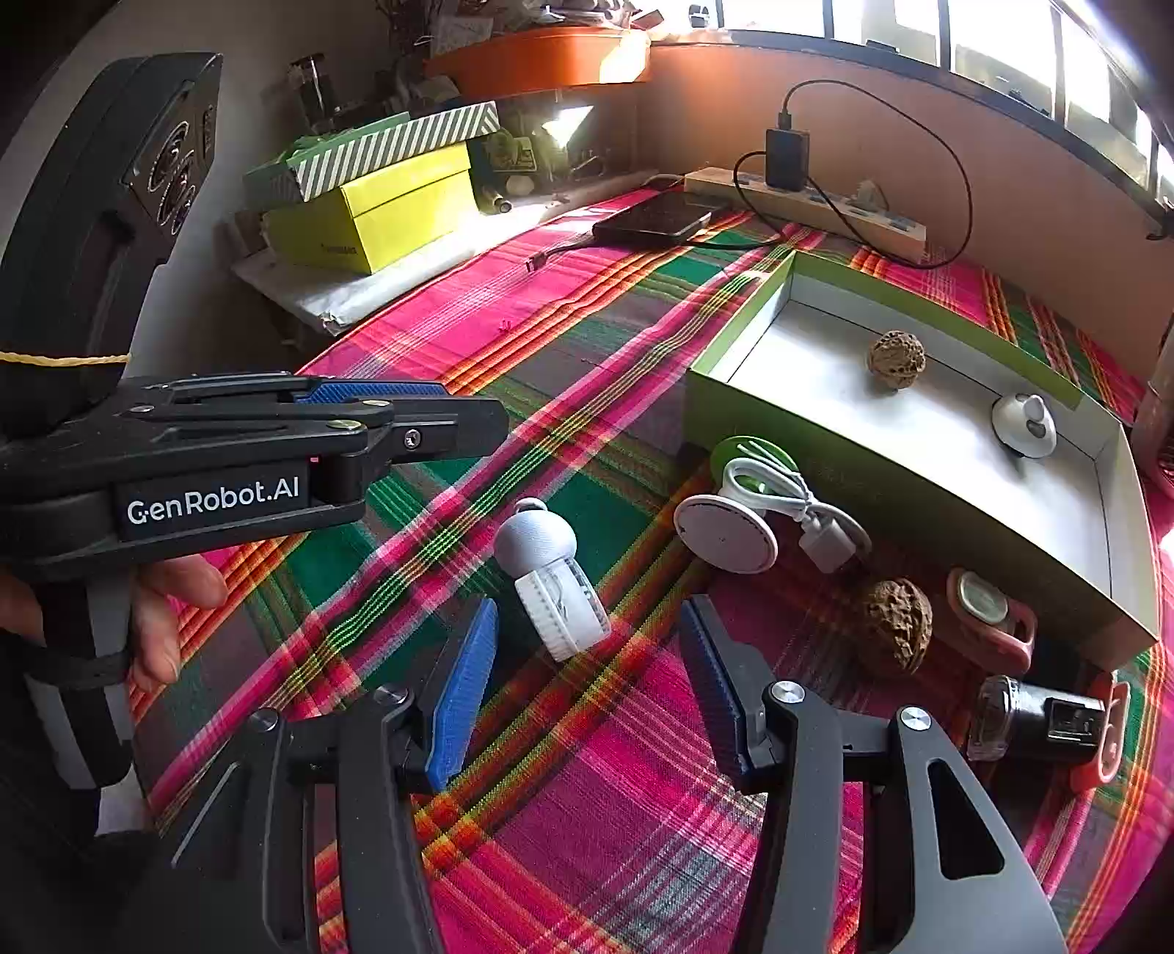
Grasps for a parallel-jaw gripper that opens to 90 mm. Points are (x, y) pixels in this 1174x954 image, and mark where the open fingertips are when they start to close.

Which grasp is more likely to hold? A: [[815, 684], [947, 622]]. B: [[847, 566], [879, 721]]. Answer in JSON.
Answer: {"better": "A", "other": "blocked"}

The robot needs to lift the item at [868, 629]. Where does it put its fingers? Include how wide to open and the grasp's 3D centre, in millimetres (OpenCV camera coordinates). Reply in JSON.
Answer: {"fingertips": [[860, 719], [892, 567]], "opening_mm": 55, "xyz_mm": [92, 46, 114]}

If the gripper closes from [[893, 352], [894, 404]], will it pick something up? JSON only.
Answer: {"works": true}

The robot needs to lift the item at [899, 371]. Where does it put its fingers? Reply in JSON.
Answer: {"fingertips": [[869, 338], [925, 419]]}

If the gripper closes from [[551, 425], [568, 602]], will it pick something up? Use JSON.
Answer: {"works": false, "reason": "finger_hits_object"}

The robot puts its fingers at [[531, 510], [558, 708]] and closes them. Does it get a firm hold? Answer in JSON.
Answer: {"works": true}

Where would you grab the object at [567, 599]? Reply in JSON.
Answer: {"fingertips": [[495, 627], [623, 554]]}

